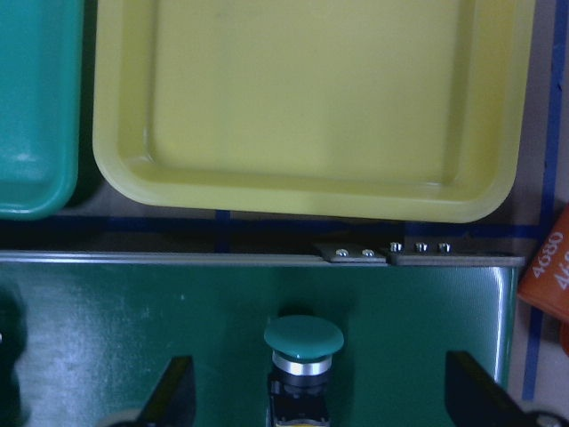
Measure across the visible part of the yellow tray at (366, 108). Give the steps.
Real size ≈ 26.2 cm
Opposite edges: (95, 111), (522, 111)
Size in pixels = 522 - 95 = 427 px
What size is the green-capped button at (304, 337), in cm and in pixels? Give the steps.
Real size ≈ 4.0 cm
Opposite edges: (264, 337), (342, 337)
Size in pixels = 342 - 264 = 78 px
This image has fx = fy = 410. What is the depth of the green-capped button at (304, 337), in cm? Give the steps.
Distance = focal length · real size / size in pixels = 410 · 4.0 / 78 = 21.0 cm
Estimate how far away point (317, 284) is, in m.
0.221
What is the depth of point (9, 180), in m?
0.260
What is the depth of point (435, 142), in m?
0.288
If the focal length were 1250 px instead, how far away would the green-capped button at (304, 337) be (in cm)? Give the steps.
Distance = focal length · real size / size in pixels = 1250 · 4.0 / 78 = 64.1 cm
